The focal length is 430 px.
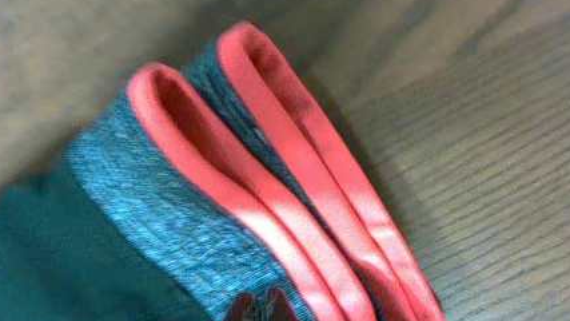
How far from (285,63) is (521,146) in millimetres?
98

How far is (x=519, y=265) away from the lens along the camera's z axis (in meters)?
0.177

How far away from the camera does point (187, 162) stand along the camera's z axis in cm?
14.9

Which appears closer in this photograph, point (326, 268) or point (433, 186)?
point (326, 268)

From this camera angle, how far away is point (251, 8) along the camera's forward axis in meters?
0.181

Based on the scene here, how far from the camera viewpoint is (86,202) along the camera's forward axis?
0.183m

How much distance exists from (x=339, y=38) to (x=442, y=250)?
96 millimetres

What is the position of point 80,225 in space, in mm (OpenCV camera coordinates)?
(-89, 28, 183)

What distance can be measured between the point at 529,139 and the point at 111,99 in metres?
0.174

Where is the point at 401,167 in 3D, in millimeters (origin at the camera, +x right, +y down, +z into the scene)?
(47, 3, 179)

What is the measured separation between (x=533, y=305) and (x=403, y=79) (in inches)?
4.09

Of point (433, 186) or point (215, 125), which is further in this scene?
point (433, 186)

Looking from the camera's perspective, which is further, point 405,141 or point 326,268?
point 405,141

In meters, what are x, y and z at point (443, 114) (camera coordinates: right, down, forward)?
(0.063, -0.018, 0.176)

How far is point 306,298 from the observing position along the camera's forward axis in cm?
15.3

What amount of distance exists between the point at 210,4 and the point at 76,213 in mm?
107

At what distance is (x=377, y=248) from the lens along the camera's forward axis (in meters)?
0.156

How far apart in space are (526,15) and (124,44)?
0.537 ft

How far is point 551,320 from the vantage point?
0.176m

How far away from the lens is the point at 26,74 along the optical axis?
190mm

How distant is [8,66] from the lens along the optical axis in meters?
0.191
